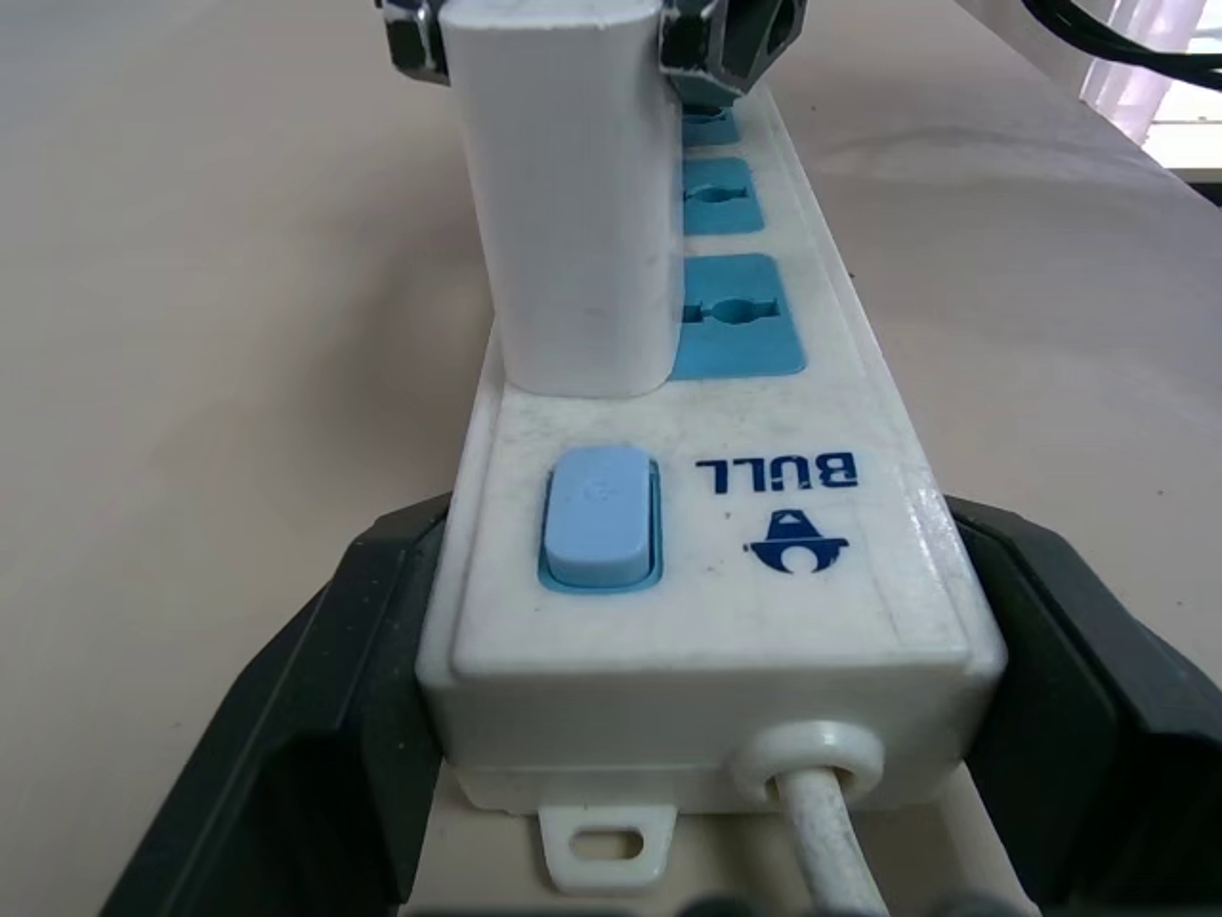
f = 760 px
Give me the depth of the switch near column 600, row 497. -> about 8.0 cm
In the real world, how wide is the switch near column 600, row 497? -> about 1.1 cm
